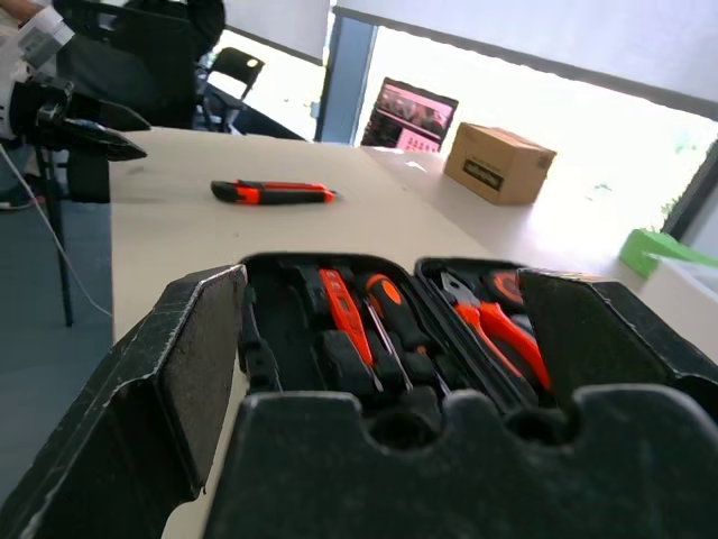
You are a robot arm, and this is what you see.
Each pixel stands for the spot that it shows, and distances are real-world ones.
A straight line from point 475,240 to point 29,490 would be 20.4 inches long.
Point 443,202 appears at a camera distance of 25.1 inches.
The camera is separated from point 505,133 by 29.0 inches.
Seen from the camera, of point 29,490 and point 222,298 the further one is point 222,298.
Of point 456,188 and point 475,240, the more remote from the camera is point 456,188.
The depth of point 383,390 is 10.2 inches.
